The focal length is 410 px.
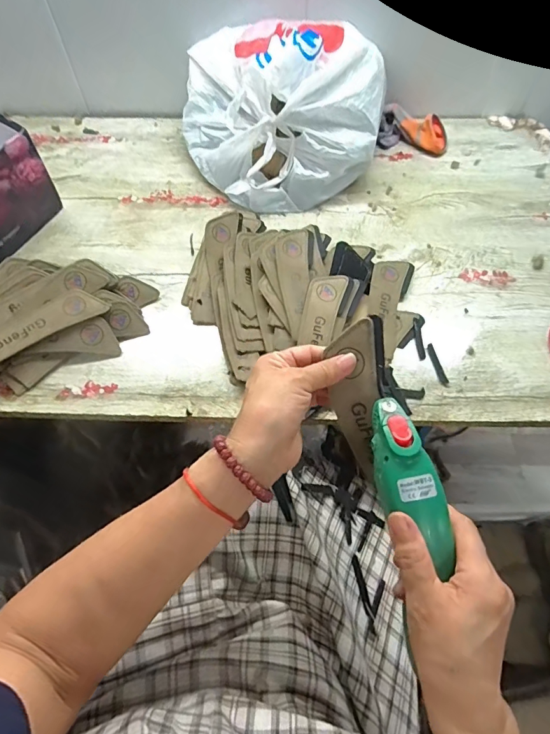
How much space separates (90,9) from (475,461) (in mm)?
1195

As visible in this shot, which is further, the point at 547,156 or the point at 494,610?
the point at 547,156

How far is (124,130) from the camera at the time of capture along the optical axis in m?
0.776

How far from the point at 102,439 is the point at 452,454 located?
817 millimetres

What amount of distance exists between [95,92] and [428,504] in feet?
3.009

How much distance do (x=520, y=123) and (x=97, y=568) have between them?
3.158ft

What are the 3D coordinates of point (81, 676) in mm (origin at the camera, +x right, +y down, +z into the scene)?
(-126, 201, 267)

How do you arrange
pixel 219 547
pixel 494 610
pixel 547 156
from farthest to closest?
pixel 547 156 > pixel 219 547 > pixel 494 610

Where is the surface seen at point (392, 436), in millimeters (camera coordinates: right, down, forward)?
(84, 49, 292)

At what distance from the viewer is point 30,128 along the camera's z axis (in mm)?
757

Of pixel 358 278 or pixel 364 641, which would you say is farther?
pixel 358 278

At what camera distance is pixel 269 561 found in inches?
17.14

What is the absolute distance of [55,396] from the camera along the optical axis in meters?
0.478

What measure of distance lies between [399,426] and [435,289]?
33.2cm

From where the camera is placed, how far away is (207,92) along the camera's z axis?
663 millimetres

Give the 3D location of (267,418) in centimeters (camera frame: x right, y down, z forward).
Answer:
(-0.5, 3.6, 28.6)

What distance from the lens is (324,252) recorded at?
55.3 cm

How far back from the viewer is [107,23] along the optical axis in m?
0.731

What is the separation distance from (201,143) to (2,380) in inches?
18.17

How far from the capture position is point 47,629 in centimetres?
26.2

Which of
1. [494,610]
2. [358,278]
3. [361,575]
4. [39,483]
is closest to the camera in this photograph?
[494,610]

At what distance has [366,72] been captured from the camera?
1.970ft

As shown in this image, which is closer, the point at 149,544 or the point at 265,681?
the point at 149,544
